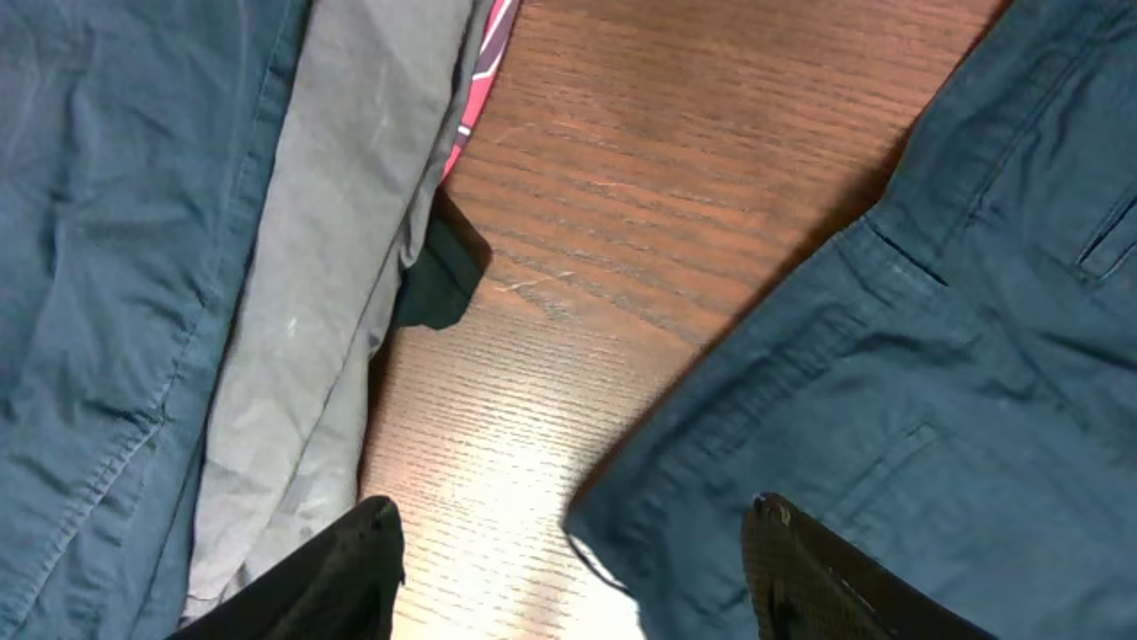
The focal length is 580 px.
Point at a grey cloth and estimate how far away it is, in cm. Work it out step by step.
Location: (377, 105)
Opposite edges: (246, 285), (387, 322)
Span in pixels = sqrt((387 - 246)**2 + (322 - 285)**2) = 146 px
Physical span ~ 6.3 cm
Distance from the camera = focal length * physical span / span in pixels = 580 * 6.3 / 146 = 25.0 cm
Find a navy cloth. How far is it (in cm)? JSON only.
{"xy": [914, 397], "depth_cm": 27.7}
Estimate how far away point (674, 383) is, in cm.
28.6
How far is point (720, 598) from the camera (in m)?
0.29
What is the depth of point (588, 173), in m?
0.28
